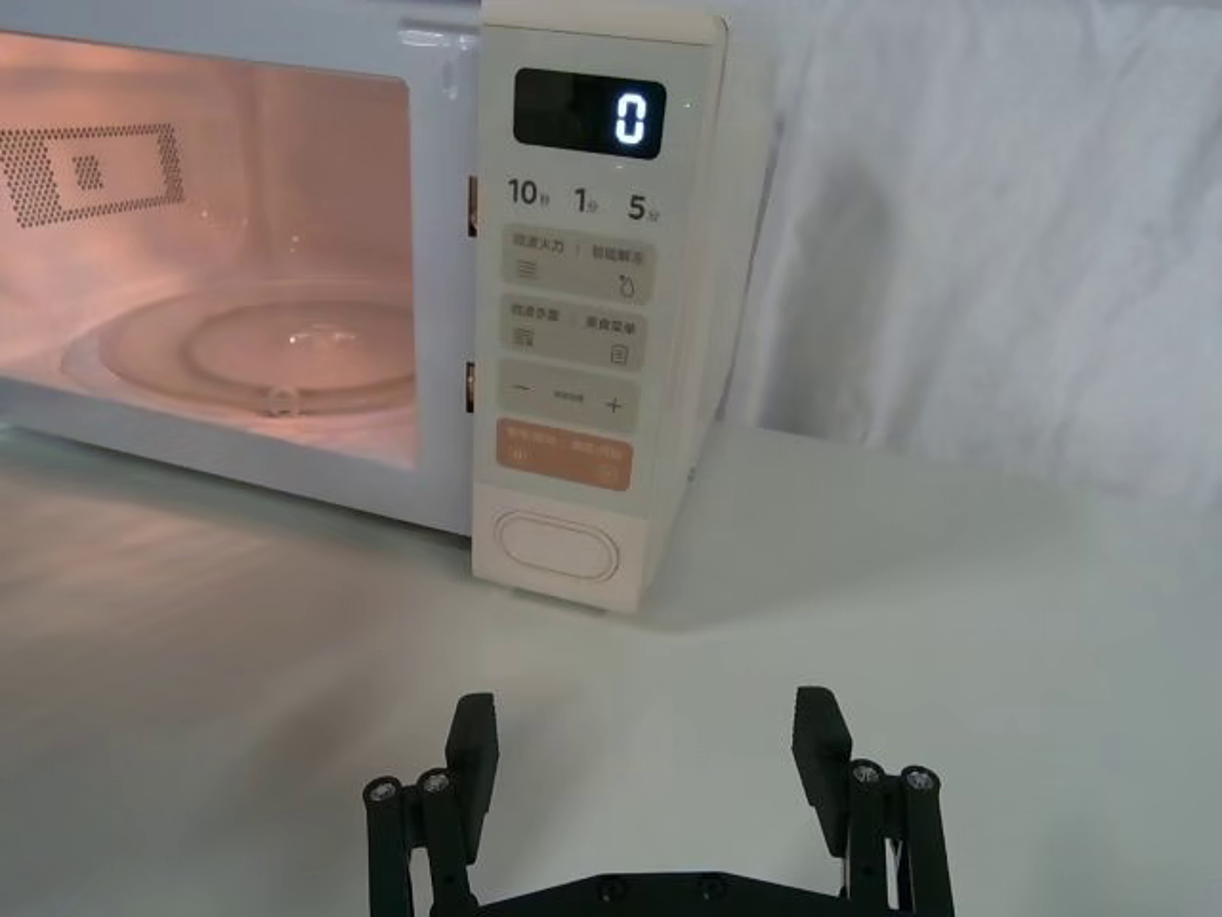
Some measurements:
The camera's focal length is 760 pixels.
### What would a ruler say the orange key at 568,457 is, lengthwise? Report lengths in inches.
approximately 2.3 inches

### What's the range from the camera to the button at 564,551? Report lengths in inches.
approximately 13.3 inches

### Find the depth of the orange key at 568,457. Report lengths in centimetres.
approximately 31.4 centimetres

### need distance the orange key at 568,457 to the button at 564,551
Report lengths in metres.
approximately 0.048 metres

